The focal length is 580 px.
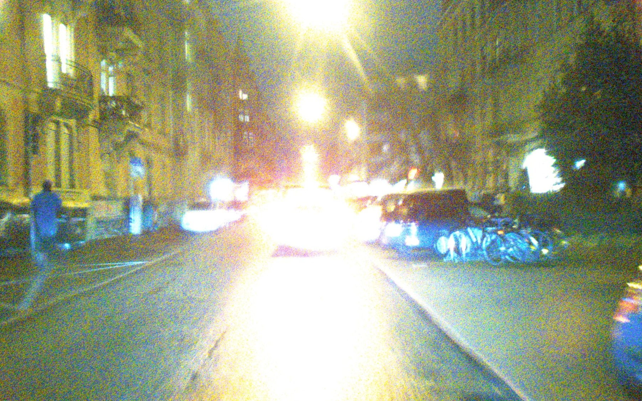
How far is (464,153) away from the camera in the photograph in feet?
138

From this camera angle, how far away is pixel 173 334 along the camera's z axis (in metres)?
6.70

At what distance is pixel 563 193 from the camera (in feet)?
68.4

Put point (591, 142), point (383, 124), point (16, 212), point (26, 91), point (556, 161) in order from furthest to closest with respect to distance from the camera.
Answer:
point (383, 124), point (556, 161), point (591, 142), point (26, 91), point (16, 212)

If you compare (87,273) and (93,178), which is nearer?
(87,273)

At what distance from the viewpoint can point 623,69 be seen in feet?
56.7

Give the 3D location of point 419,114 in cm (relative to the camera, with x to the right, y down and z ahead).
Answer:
(635, -526, 3711)

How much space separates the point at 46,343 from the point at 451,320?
15.6ft

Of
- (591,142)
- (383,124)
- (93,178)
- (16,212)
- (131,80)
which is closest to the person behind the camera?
(16,212)

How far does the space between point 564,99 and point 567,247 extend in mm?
6249

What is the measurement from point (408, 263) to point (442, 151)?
24869 mm

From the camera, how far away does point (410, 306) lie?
831 cm

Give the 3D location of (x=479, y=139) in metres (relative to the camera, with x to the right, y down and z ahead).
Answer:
(11.06, -4.06, 40.17)

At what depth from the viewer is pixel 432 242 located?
14.4 meters

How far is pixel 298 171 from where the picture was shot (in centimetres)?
5091

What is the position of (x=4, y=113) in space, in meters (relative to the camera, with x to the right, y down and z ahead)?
(-8.42, -2.22, 15.30)

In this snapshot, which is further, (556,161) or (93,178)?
(93,178)

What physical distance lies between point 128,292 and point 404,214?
7.67 metres

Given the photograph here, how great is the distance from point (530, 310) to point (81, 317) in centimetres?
592

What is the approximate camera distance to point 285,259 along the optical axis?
15.9 metres

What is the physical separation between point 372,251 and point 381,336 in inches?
420

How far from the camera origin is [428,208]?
14652 mm
